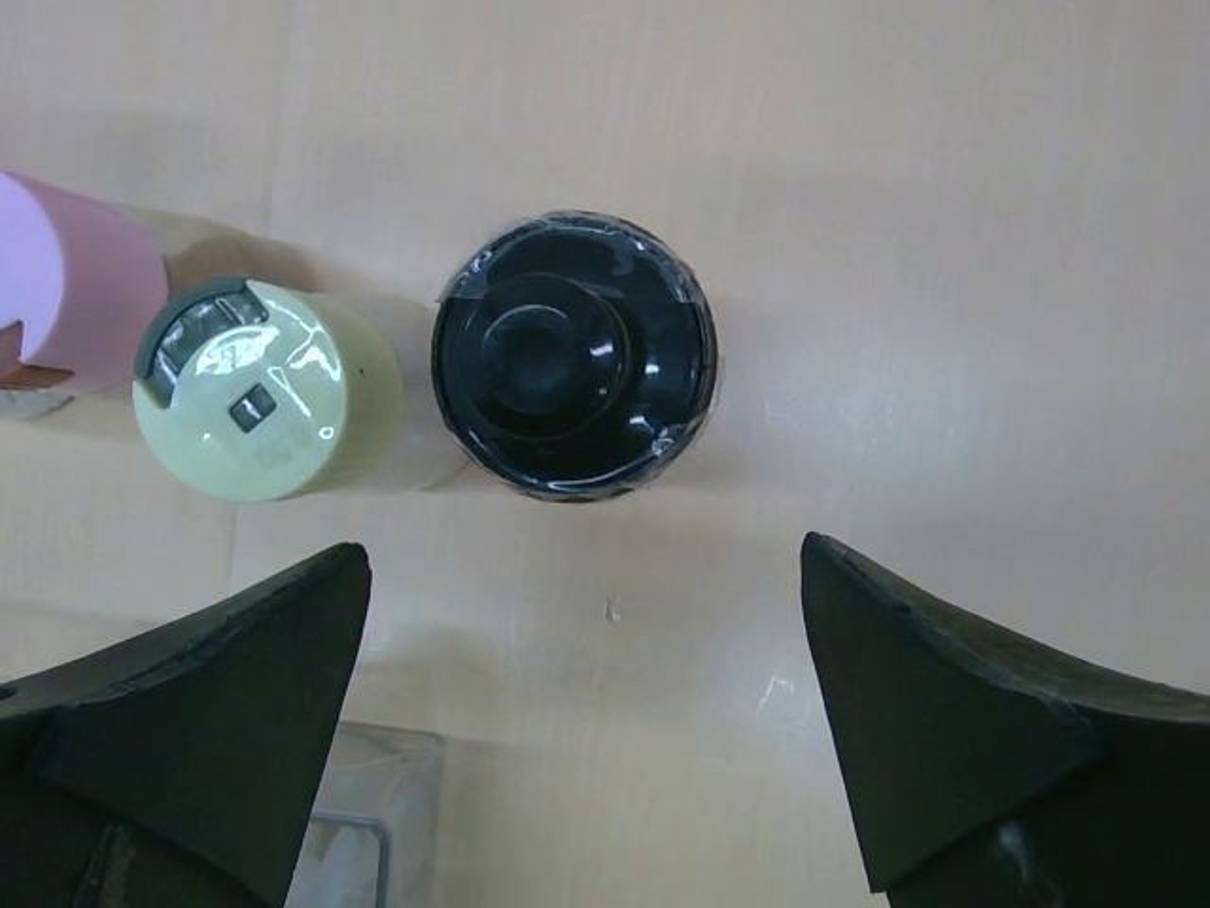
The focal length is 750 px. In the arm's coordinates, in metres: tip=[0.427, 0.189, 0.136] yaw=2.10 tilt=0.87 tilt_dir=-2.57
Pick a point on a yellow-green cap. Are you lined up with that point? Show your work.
Yellow-green cap: at (267, 386)
Spot straight below the gripper: (609, 512)
Error right in the picture ≈ -0.064 m
Error up in the picture ≈ 0.035 m
Picture right, in the arm's axes = (cos(yaw), sin(yaw)) = (cos(2.10), sin(2.10)) = (-0.505, 0.863)
Picture up, in the arm's axes = (-sin(yaw), cos(yaw)) = (-0.863, -0.505)
Move = error right × picture right + error up × picture up = -0.064 × (-0.505, 0.863) + 0.035 × (-0.863, -0.505) = (0.002, -0.073) m
Target = tip + move = (0.427, 0.189) + (0.002, -0.073) = (0.429, 0.116) m
Distance to move = √(0.002² + (-0.073)²) = 0.073 m
Lined up (within 0.02 m)? 0.073 ≥ 0.02, so no
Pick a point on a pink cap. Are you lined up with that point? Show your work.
Pink cap: at (82, 265)
Spot straight below the gripper: (609, 512)
Error right in the picture ≈ -0.108 m
Error up in the picture ≈ 0.062 m
Picture right, in the arm's axes = (cos(yaw), sin(yaw)) = (cos(2.10), sin(2.10)) = (-0.505, 0.863)
Picture up, in the arm's axes = (-sin(yaw), cos(yaw)) = (-0.863, -0.505)
Move = error right × picture right + error up × picture up = -0.108 × (-0.505, 0.863) + 0.062 × (-0.863, -0.505) = (0.001, -0.125) m
Target = tip + move = (0.427, 0.189) + (0.001, -0.125) = (0.428, 0.064) m
Distance to move = √(0.001² + (-0.125)²) = 0.125 m
Lined up (within 0.02 m)? 0.125 ≥ 0.02, so no
